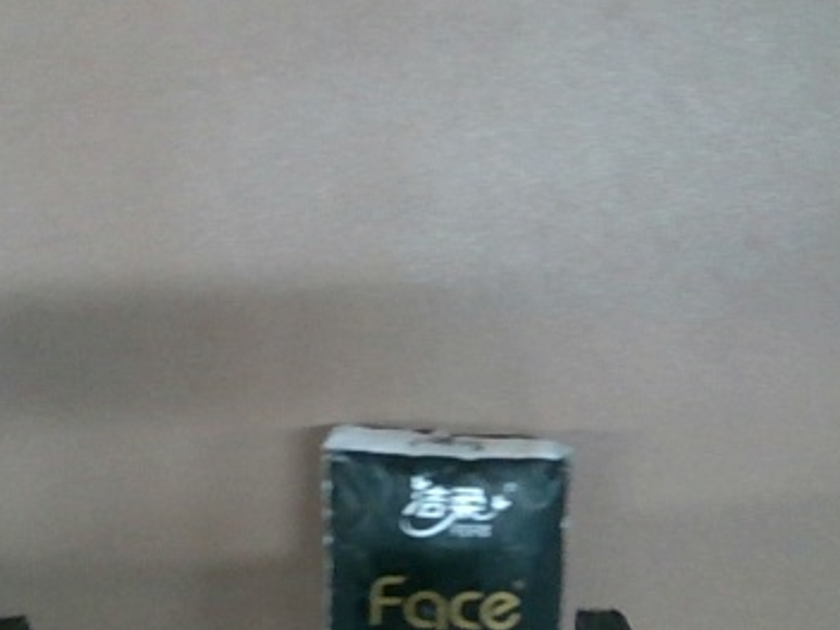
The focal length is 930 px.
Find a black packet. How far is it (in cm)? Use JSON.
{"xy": [442, 523], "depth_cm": 19.5}
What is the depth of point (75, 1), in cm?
21.0
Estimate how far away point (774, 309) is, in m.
0.216
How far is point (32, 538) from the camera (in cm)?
21.8
